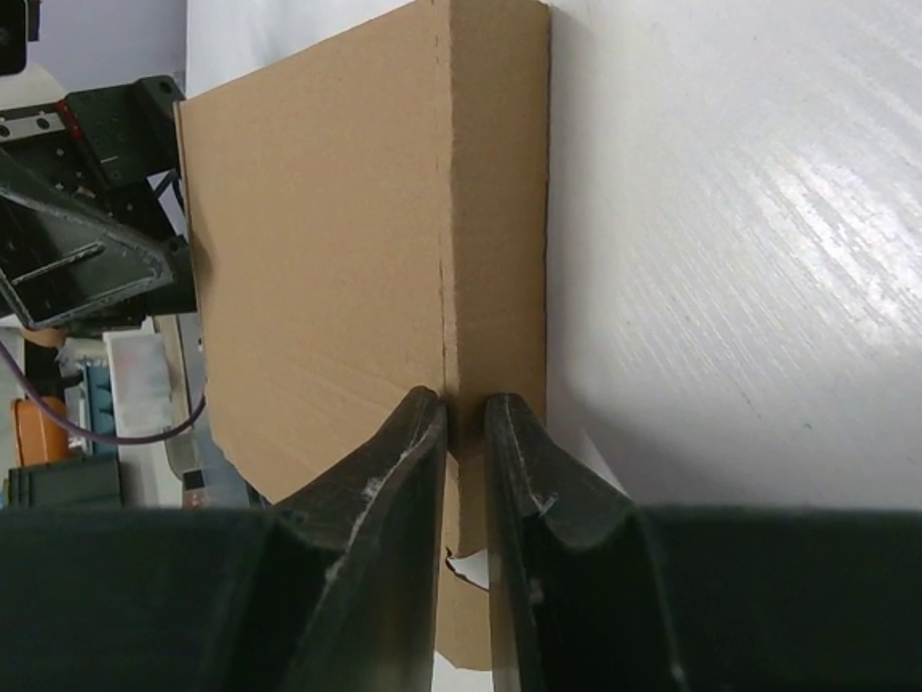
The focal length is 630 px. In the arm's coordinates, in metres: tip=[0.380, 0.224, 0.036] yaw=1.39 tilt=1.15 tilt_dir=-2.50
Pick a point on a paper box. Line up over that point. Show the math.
Paper box: at (366, 173)
Going straight down, the gripper lands at: (551, 384)
Error right in the picture ≈ -0.034 m
Error up in the picture ≈ 0.053 m
Picture right, in the arm's axes = (cos(yaw), sin(yaw)) = (cos(1.39), sin(1.39)) = (0.180, 0.984)
Picture up, in the arm's axes = (-sin(yaw), cos(yaw)) = (-0.984, 0.180)
Move = error right × picture right + error up × picture up = -0.034 × (0.180, 0.984) + 0.053 × (-0.984, 0.180) = (-0.058, -0.024) m
Target = tip + move = (0.380, 0.224) + (-0.058, -0.024) = (0.322, 0.200) m
Distance to move = √((-0.058)² + (-0.024)²) = 0.063 m
Lined up to begin with (within 0.02 m)? 0.063 ≥ 0.02, so no
